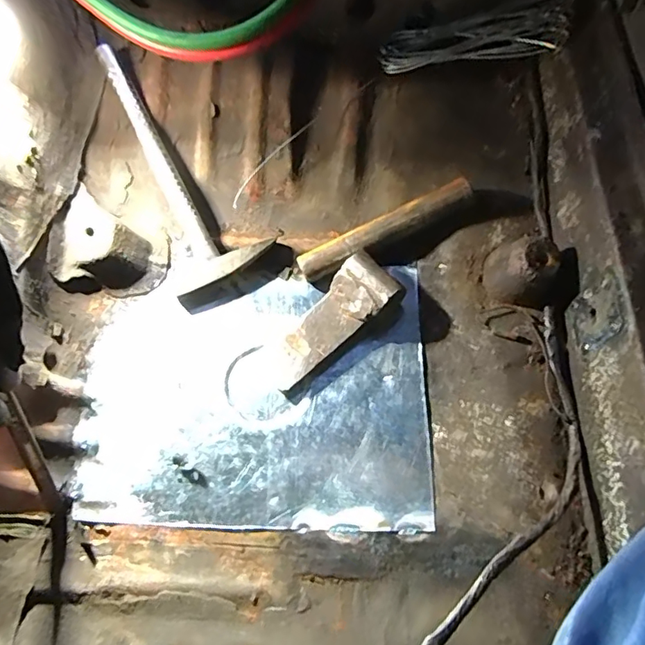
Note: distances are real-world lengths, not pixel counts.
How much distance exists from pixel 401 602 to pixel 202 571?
6.53 inches

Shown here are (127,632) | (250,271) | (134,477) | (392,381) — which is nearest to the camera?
(127,632)

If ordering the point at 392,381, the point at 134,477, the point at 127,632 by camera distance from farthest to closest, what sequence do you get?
1. the point at 392,381
2. the point at 134,477
3. the point at 127,632

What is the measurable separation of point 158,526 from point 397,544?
211 millimetres

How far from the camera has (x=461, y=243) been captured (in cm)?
53.7

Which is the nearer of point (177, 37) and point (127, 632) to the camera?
point (127, 632)

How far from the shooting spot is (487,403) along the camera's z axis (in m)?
0.470

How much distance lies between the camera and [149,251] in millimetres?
533

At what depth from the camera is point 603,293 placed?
1.449 ft

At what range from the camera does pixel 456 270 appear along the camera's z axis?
526 millimetres

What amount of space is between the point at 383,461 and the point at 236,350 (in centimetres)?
18.2

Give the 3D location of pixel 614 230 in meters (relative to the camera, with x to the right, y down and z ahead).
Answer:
(0.243, -0.075, 0.444)

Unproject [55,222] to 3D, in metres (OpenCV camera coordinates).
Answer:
(-0.258, -0.096, 0.479)

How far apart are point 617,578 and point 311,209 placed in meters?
0.444

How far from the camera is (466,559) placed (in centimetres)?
41.2

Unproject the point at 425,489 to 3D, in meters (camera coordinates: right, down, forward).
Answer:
(0.091, 0.149, 0.448)

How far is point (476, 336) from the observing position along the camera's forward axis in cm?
49.6

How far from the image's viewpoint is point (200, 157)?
21.94 inches

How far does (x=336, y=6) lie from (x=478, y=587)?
23.67 inches

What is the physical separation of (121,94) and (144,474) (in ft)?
1.279

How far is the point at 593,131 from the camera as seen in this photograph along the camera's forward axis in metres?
0.495

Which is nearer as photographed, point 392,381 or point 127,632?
point 127,632

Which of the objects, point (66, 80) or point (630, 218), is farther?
point (66, 80)
